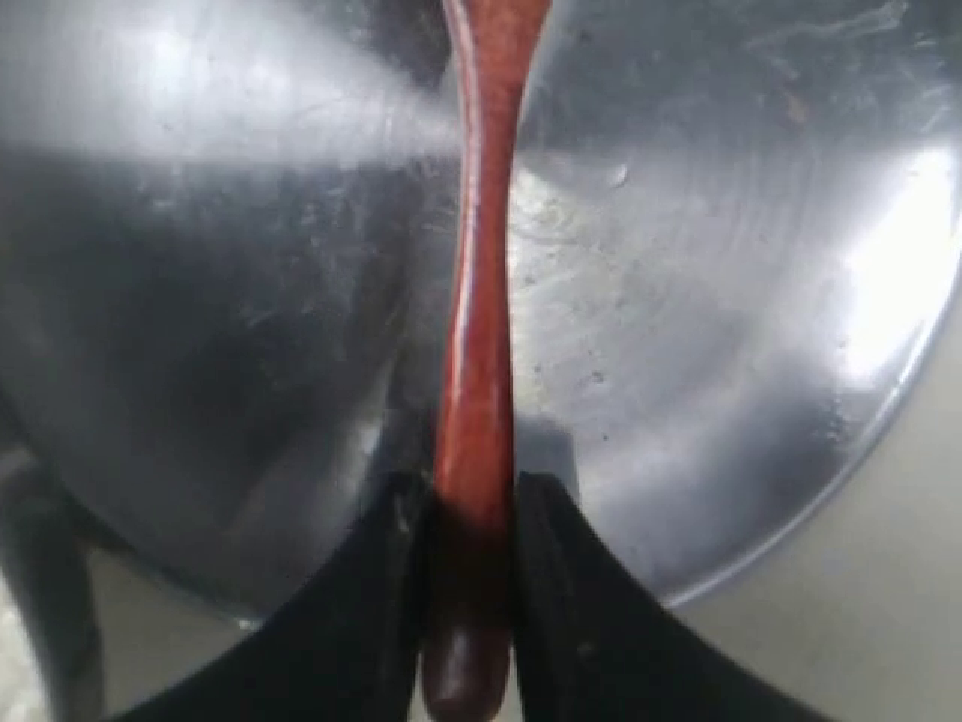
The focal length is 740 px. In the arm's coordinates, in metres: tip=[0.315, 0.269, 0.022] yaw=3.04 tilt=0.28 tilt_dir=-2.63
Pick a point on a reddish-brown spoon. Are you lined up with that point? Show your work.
Reddish-brown spoon: pixel (492, 30)
Where the gripper would land: (475, 527)
Offset right in the picture ≈ 0.002 m
Offset up in the picture ≈ 0.078 m
Picture right, in the arm's axes = (cos(yaw), sin(yaw)) = (cos(3.04), sin(3.04)) = (-0.995, 0.101)
Picture up, in the arm's axes = (-sin(yaw), cos(yaw)) = (-0.101, -0.995)
Move = offset right × picture right + offset up × picture up = 0.002 × (-0.995, 0.101) + 0.078 × (-0.101, -0.995) = (-0.010, -0.077) m
Goal = tip + move = (0.315, 0.269) + (-0.010, -0.077) = (0.305, 0.192) m
Length of the move = √((-0.010)² + (-0.077)²) = 0.078 m
Lined up (within 0.02 m)? 0.078 ≥ 0.02, so no
